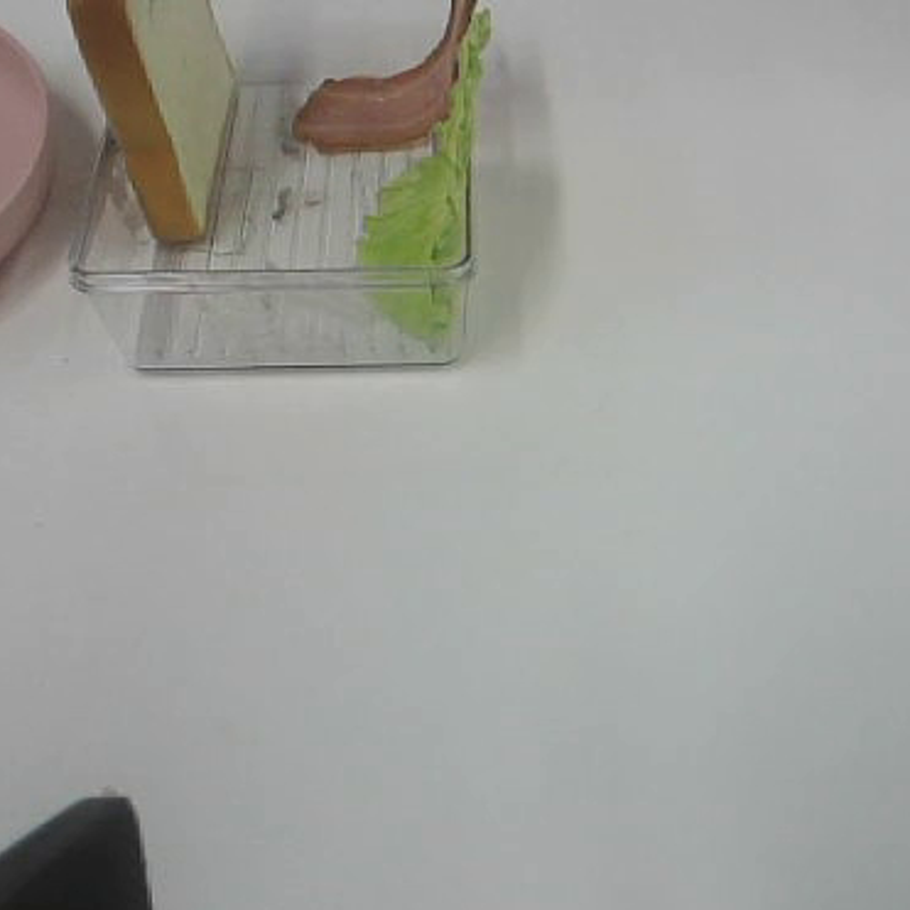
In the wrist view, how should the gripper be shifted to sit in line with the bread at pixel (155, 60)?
Translate 139 millimetres to the left and 77 millimetres up.

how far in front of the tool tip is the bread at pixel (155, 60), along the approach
Approx. 362 millimetres.

